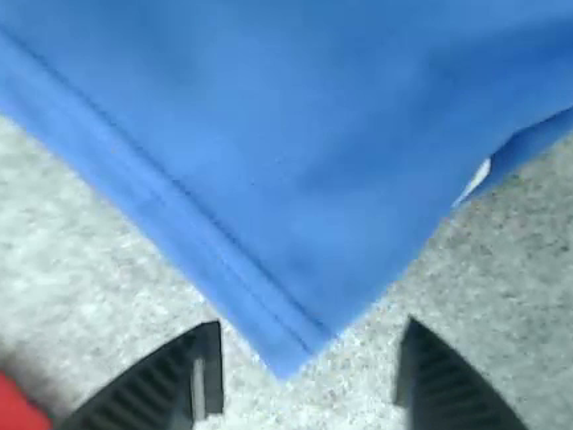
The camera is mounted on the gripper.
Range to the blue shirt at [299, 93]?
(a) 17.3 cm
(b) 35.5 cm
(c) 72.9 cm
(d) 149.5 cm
a
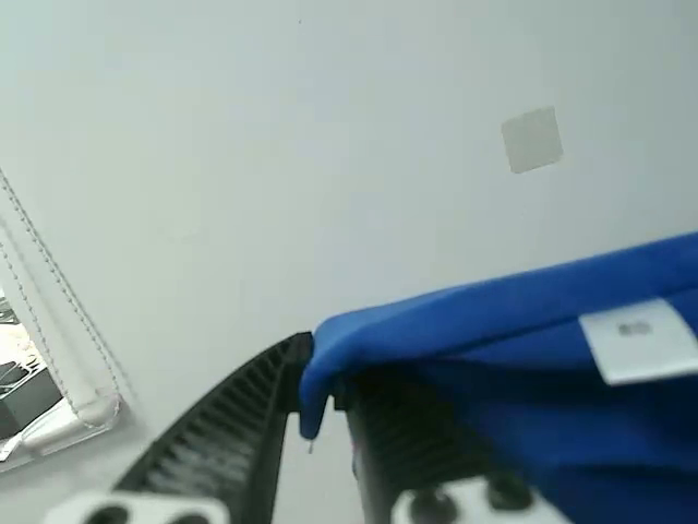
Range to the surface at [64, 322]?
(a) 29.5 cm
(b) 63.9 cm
b
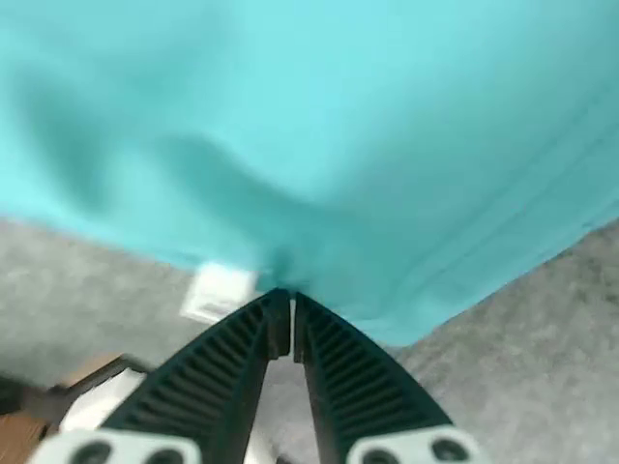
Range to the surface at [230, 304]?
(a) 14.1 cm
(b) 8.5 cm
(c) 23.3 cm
a
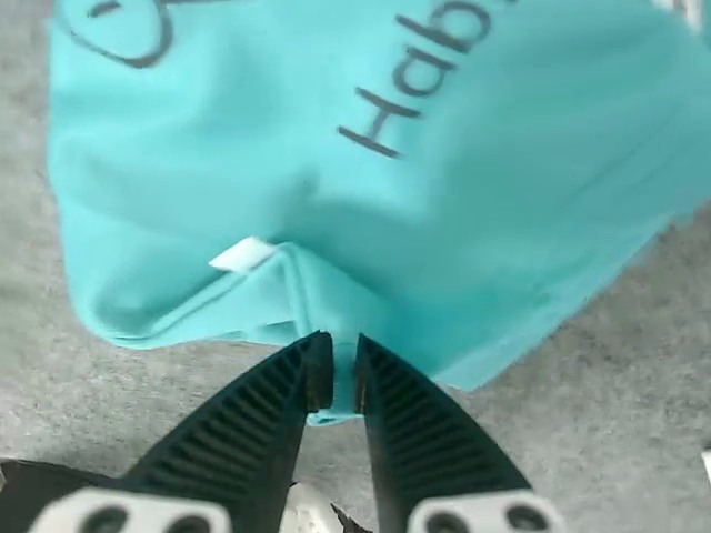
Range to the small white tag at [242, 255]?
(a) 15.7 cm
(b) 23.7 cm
a
